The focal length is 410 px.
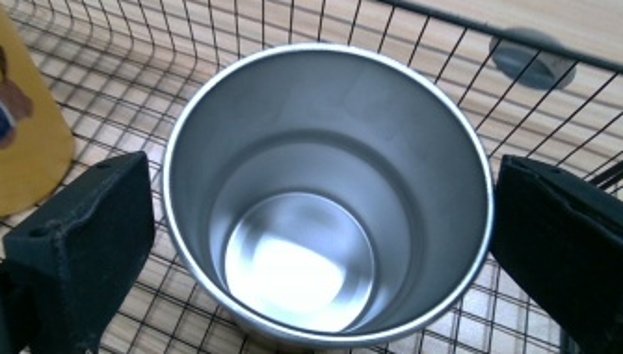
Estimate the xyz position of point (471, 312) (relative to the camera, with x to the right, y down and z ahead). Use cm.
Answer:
(6.5, 5.5, 17.1)

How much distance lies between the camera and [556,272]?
75mm

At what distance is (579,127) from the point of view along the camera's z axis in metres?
0.222

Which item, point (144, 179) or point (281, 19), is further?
point (281, 19)

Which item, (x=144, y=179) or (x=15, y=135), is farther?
(x=15, y=135)

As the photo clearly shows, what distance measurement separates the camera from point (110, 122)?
0.637ft

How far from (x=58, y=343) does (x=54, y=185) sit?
0.139 m

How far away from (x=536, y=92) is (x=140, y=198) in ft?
0.737

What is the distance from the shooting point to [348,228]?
0.448ft

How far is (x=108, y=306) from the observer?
0.071 meters

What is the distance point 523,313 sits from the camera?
0.568 ft

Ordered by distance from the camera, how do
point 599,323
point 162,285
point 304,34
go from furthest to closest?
point 304,34 → point 162,285 → point 599,323

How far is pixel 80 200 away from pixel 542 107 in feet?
0.766

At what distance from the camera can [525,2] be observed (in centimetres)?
26.6

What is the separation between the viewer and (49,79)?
0.666 ft

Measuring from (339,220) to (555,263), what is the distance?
2.78 inches

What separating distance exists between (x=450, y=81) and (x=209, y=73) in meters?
0.133

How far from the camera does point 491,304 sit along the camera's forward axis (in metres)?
0.173

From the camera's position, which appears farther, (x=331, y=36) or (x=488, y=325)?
(x=331, y=36)

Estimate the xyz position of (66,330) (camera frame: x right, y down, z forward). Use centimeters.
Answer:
(-3.7, 2.3, 6.0)

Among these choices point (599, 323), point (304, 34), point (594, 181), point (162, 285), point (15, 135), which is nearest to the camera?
point (599, 323)

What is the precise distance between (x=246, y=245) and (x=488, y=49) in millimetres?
195

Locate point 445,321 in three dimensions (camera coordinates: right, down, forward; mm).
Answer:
(54, 58, 169)
